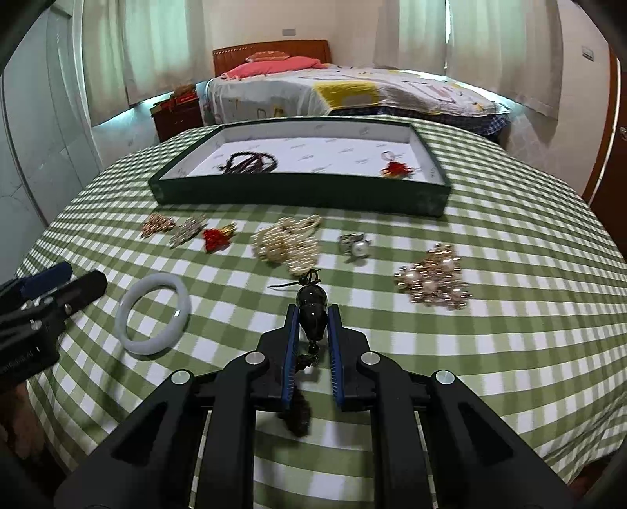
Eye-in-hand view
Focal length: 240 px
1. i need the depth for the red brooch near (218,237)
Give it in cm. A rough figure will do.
Approximately 19 cm.
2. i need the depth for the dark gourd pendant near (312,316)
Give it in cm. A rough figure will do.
Approximately 11 cm.
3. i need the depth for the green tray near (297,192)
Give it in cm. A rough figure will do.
Approximately 22 cm.
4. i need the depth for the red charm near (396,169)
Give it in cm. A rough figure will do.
Approximately 25 cm.
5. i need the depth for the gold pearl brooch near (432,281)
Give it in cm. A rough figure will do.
Approximately 14 cm.
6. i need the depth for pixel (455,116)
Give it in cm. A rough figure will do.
Approximately 83 cm.
